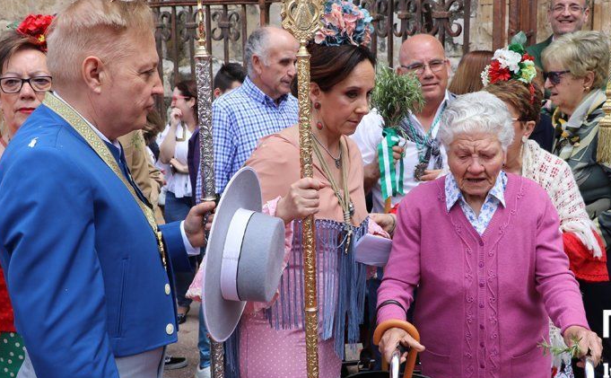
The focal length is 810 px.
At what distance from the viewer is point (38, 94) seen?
304 centimetres

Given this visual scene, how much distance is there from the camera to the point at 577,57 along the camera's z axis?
4.46 meters

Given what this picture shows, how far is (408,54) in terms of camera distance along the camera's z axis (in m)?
4.99

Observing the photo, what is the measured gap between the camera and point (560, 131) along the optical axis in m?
4.66

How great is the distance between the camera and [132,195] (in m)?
2.22

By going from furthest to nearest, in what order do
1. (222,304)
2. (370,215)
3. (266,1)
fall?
(266,1)
(370,215)
(222,304)

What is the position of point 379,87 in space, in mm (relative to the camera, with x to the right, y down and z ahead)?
(378, -520, 4151)

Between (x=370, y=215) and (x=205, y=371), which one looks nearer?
(x=370, y=215)

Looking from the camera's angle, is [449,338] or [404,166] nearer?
[449,338]

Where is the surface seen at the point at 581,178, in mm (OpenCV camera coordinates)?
(1436, -56, 4184)

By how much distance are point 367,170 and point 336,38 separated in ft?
5.13

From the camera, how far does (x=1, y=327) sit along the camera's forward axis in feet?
9.84

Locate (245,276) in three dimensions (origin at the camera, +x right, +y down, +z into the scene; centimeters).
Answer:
(-19, 27, 255)

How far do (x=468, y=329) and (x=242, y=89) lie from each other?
2.89m

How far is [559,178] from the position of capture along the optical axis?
3607 mm

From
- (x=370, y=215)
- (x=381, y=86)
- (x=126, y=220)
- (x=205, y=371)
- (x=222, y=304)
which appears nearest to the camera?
(x=126, y=220)

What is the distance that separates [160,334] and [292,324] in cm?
81

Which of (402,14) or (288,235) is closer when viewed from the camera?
(288,235)

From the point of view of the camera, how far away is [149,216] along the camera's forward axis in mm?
2296

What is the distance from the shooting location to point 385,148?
4283 mm

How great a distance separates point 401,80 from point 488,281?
1.53 m

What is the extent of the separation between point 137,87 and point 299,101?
0.74 m

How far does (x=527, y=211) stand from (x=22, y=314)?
1805mm
